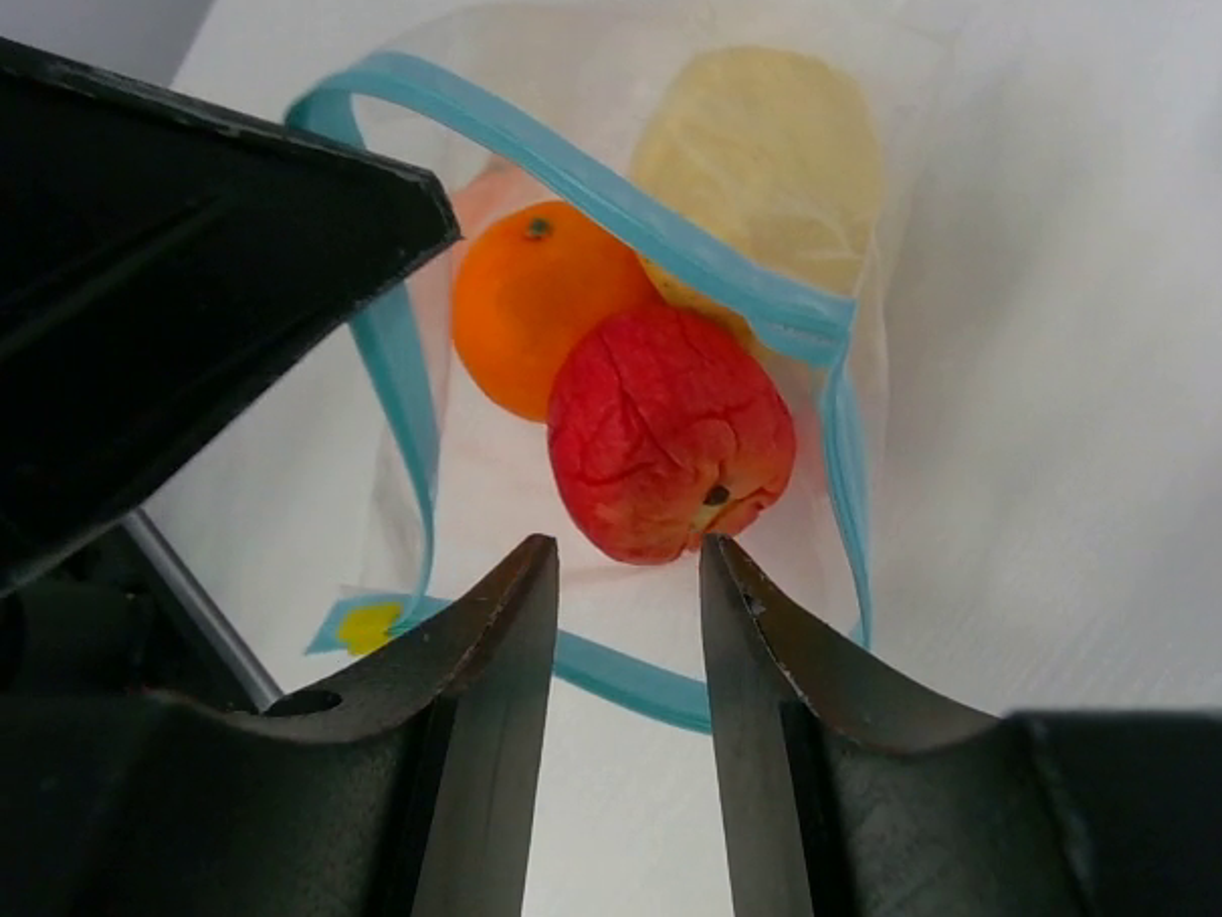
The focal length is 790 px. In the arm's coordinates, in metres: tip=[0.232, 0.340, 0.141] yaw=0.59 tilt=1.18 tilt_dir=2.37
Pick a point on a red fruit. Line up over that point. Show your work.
Red fruit: pixel (671, 427)
Going straight down, the gripper lands at: (805, 591)
Gap right in the picture ≈ -0.004 m
Gap up in the picture ≈ 0.032 m
Picture right, in the arm's axes = (cos(yaw), sin(yaw)) = (cos(0.59), sin(0.59)) = (0.831, 0.556)
Picture up, in the arm's axes = (-sin(yaw), cos(yaw)) = (-0.556, 0.831)
Move = gap right · picture right + gap up · picture up = -0.004 · (0.831, 0.556) + 0.032 · (-0.556, 0.831) = (-0.021, 0.024) m
Goal = tip + move = (0.232, 0.340) + (-0.021, 0.024) = (0.211, 0.364) m
Distance to move = √((-0.021)² + 0.024²) = 0.032 m
Lined up before the move (within 0.02 m)? 0.032 ≥ 0.02, so no
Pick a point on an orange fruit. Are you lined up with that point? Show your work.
Orange fruit: pixel (540, 275)
Going straight down, the gripper lands at: (805, 591)
Gap right in the picture ≈ -0.040 m
Gap up in the picture ≈ 0.076 m
Picture right, in the arm's axes = (cos(yaw), sin(yaw)) = (cos(0.59), sin(0.59)) = (0.831, 0.556)
Picture up, in the arm's axes = (-sin(yaw), cos(yaw)) = (-0.556, 0.831)
Move = gap right · picture right + gap up · picture up = -0.040 · (0.831, 0.556) + 0.076 · (-0.556, 0.831) = (-0.075, 0.041) m
Goal = tip + move = (0.232, 0.340) + (-0.075, 0.041) = (0.157, 0.381) m
Distance to move = √((-0.075)² + 0.041²) = 0.085 m
Lined up (within 0.02 m)? 0.085 ≥ 0.02, so no
